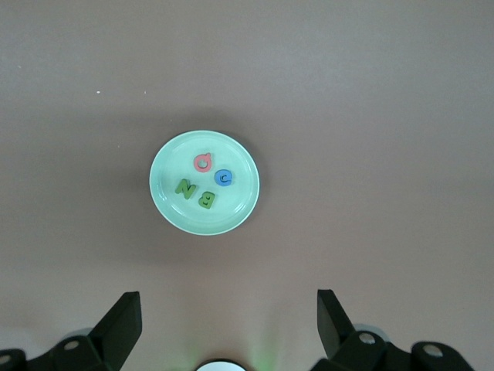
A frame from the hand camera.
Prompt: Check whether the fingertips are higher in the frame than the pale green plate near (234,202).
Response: no

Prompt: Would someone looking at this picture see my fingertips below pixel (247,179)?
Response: yes

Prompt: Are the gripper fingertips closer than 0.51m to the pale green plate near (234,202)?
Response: yes

